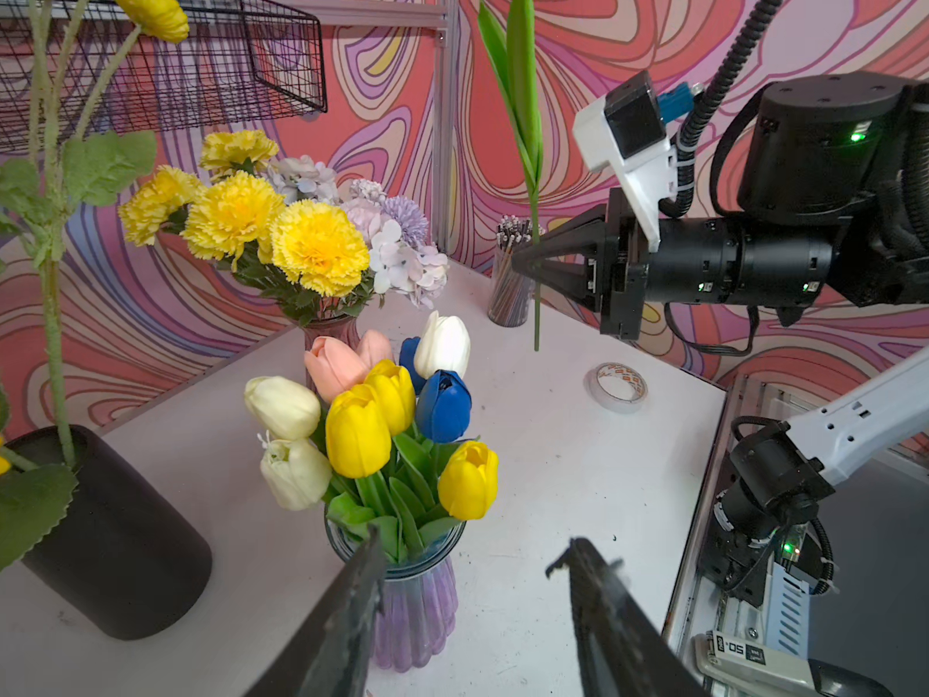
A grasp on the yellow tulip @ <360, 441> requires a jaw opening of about 0.031 metres.
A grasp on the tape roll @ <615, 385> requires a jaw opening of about 0.097 metres.
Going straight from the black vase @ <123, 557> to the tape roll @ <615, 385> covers 0.649 metres.
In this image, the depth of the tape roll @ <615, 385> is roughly 0.674 metres.
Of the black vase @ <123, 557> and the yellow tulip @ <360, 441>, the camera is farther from the black vase.
